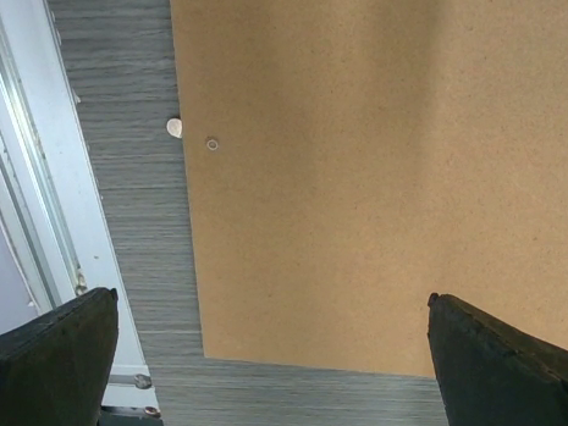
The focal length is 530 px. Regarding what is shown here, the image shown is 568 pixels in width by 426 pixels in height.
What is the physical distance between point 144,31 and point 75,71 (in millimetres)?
33

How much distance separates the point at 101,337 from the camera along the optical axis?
0.440ft

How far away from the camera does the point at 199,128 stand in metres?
0.208

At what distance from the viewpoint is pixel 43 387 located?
0.100 metres

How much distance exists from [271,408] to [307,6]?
0.689 feet

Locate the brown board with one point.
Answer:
(496, 122)

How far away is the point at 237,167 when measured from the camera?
21.5 cm

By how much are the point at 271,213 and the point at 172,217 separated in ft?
0.146

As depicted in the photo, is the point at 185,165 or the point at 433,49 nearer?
the point at 433,49

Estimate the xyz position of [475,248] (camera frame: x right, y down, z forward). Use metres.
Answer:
(0.081, 0.015, 0.222)

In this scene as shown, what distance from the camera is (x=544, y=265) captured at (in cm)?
22.3

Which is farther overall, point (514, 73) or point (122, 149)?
point (122, 149)

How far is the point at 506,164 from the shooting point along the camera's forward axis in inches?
7.96

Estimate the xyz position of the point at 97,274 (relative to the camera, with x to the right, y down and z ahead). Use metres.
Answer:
(-0.099, 0.033, 0.278)

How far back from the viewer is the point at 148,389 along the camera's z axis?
0.321 meters

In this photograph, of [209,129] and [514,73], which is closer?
[514,73]

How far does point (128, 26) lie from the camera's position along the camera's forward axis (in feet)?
0.631

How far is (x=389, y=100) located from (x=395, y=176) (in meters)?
0.031
